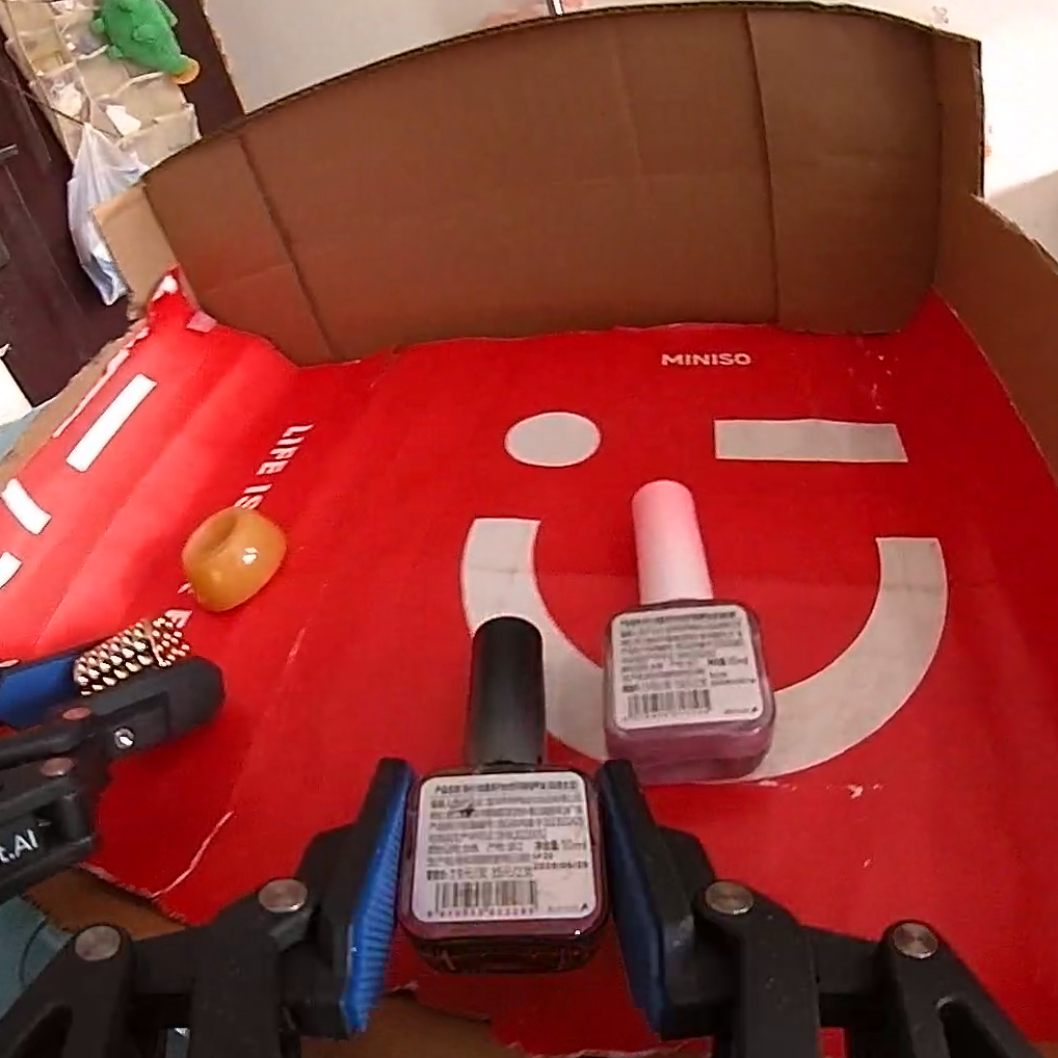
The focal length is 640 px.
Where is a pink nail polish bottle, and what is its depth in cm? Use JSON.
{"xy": [688, 694], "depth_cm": 11.9}
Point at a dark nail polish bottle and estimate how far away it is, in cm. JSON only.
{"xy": [503, 864], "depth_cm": 9.3}
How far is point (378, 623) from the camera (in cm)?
17.6
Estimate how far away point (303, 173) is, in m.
0.22
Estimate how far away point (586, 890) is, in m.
0.09
